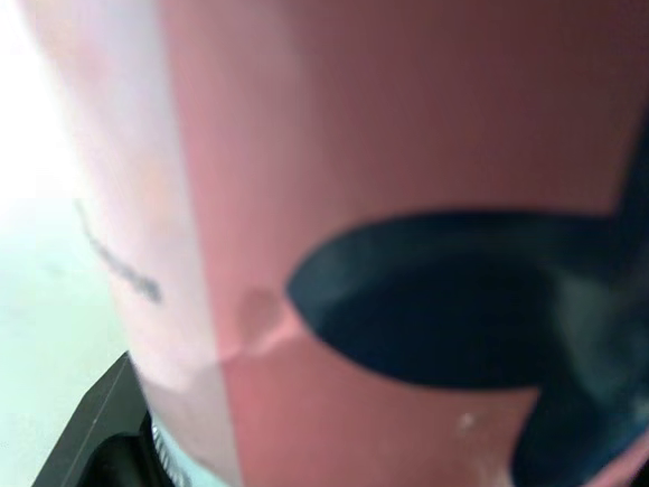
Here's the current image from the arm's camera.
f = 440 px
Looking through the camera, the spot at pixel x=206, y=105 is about 5.3 centimetres away.
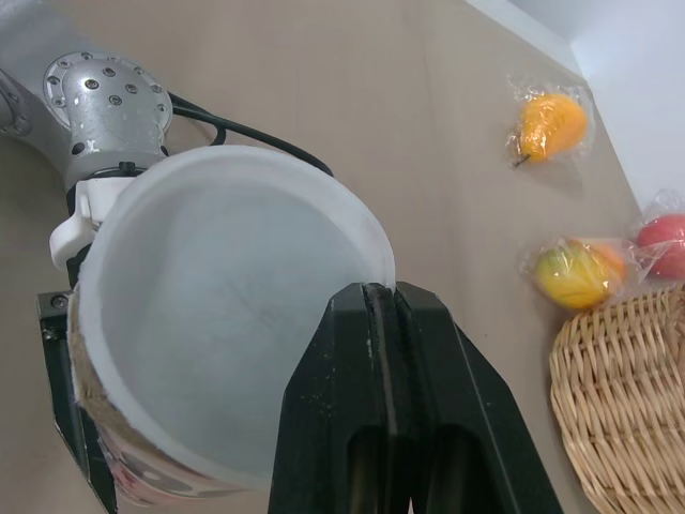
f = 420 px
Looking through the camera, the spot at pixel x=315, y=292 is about 10.9 centimetres away.
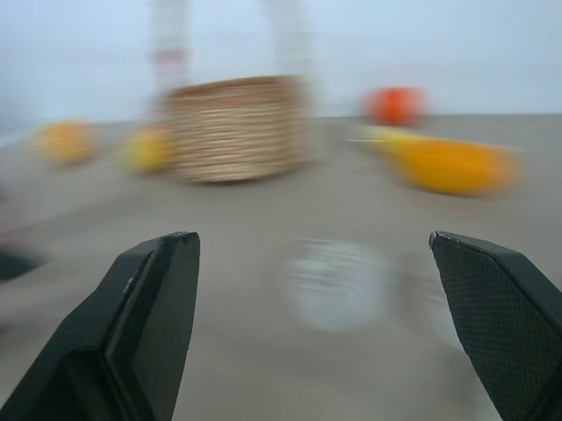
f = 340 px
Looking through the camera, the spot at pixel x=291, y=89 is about 41.7 centimetres away.
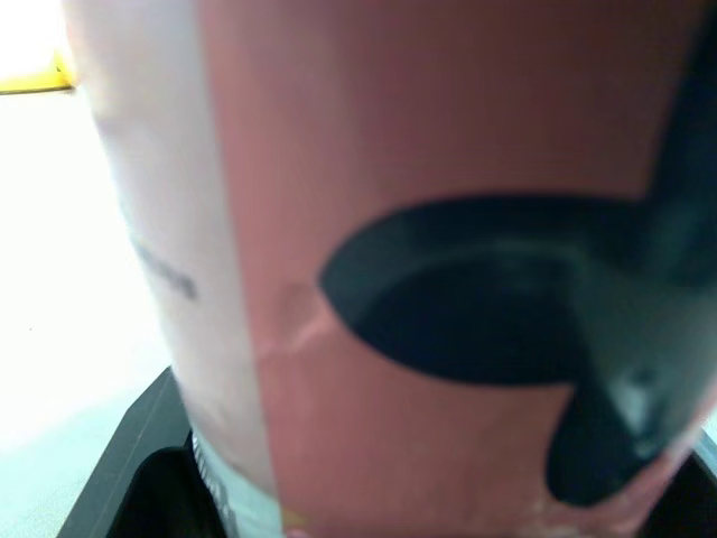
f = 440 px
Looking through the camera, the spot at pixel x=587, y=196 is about 4.4 centimetres away.
